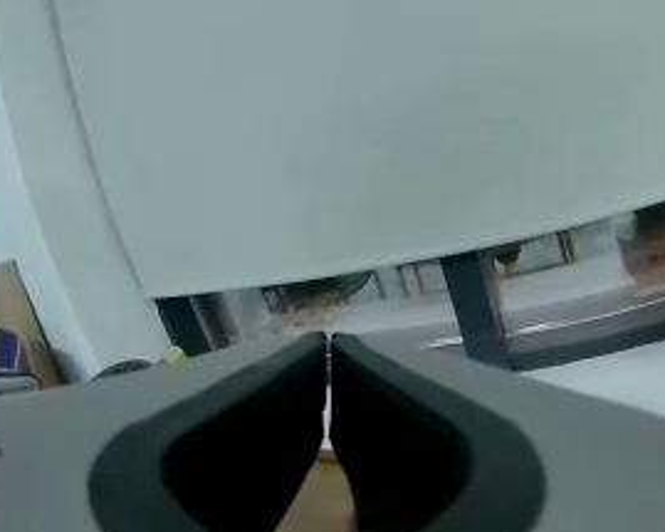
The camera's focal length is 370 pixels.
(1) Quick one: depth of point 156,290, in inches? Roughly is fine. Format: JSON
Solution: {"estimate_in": 41}
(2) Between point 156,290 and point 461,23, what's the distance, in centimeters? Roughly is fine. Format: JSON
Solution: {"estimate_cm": 102}
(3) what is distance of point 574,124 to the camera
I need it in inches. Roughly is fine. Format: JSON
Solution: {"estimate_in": 20}
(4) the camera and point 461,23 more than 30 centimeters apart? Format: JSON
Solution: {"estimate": true}
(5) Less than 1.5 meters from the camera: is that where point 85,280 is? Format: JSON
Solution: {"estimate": true}
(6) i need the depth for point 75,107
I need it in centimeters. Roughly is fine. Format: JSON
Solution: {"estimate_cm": 91}
